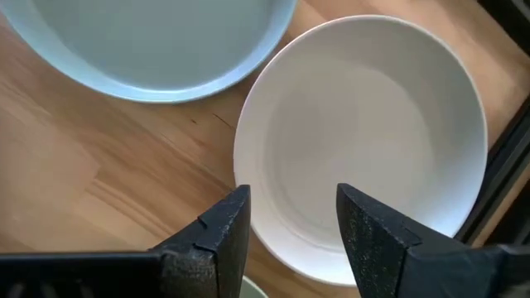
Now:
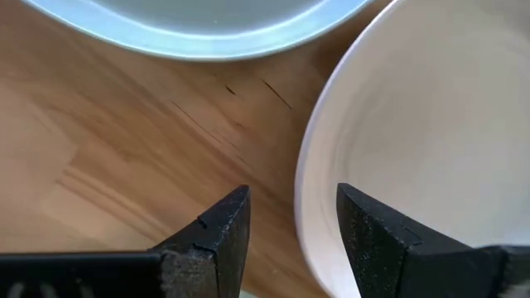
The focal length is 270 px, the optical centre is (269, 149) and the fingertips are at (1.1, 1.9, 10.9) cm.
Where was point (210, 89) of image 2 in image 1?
[181, 122]
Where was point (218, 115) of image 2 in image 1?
[188, 138]
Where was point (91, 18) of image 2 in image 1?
[107, 85]
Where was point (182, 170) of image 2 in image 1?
[168, 177]
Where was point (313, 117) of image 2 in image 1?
[237, 129]
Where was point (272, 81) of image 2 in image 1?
[219, 113]
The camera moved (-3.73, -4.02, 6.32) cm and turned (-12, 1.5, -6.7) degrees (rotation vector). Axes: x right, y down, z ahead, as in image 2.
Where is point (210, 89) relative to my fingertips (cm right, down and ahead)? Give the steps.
Same point in image 1: (181, 122)
Lens distortion: small
Corrected for the turn = (181, 122) rotated by (12, -1.5, 6.7) degrees = (176, 51)
Shift in y = 51 − 89 = -38 px
Pixels from centre = 51 − 149 = -98 px
Depth = (focal length × move down − pixels from centre × move ahead) / shift = (270 × (-4.02) − (-98) × 6.32) / (-38) = (-1085.4 − (-619.36)) / (-38) = -466.04 / (-38) = 12.3 cm
Right of the camera = (x − centre x) × depth / focal length = (210 − 269) × 12.3 / 270 = -2.7 cm
Down from the camera = (y − centre y) × depth / focal length = (89 − 149) × 12.3 / 270 = -2.7 cm
From the fingertips = (right, down, depth) − fingertips = (-2.7, -2.7, 12.3) − (1.1, 1.9, 10.9) = (-3.8, -4.6, 1.4) cm
Would closing now pinch that exact spot? no
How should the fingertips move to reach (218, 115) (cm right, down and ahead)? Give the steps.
Same point in image 1: (188, 138)
Lens distortion: small
Corrected for the turn = (188, 138) rotated by (12, -1.5, 6.7) degrees = (183, 69)
Shift in y = 69 − 115 = -46 px
Pixels from centre = 69 − 149 = -80 px
Depth = (focal length × move down − pixels from centre × move ahead) / shift = (270 × (-4.02) − (-80) × 6.32) / (-46) = (-1085.4 − (-505.6)) / (-46) = -579.8 / (-46) = 12.6 cm
Right of the camera = (x − centre x) × depth / focal length = (218 − 269) × 12.6 / 270 = -2.4 cm
Down from the camera = (y − centre y) × depth / focal length = (115 − 149) × 12.6 / 270 = -1.6 cm
From the fingertips = (right, down, depth) − fingertips = (-2.4, -1.6, 12.6) − (1.1, 1.9, 10.9) = (-3.5, -3.5, 1.7) cm
Would closing now pinch that exact spot? no
